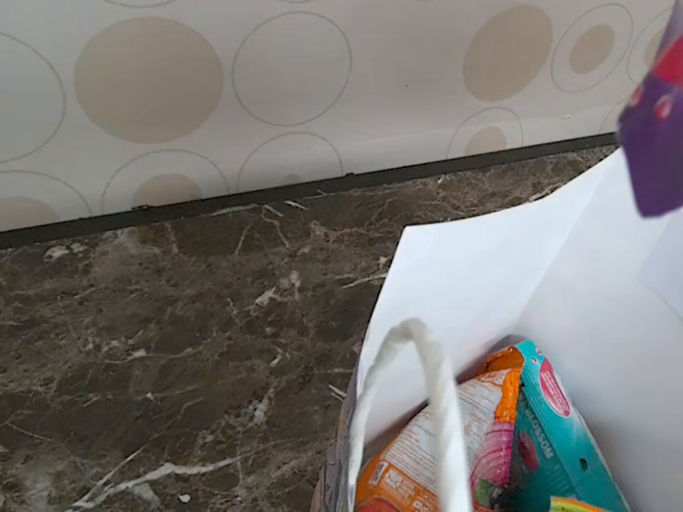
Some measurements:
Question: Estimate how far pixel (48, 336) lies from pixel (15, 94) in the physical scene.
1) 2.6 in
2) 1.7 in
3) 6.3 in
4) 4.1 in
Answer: 3

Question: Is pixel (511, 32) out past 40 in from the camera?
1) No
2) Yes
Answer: 1

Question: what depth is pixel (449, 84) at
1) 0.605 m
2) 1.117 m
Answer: 1

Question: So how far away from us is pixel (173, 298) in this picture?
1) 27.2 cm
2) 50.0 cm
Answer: 2

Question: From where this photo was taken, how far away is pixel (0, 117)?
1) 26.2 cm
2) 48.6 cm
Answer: 2

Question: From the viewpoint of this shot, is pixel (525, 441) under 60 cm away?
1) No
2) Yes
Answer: 2

